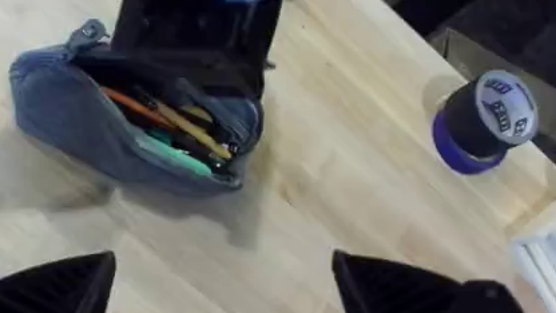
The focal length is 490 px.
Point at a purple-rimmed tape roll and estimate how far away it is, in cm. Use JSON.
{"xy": [485, 121], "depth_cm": 55.0}
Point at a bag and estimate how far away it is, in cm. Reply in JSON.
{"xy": [147, 111], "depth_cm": 46.0}
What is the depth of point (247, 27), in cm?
22.1
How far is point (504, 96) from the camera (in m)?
0.60
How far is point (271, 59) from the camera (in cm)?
56.3
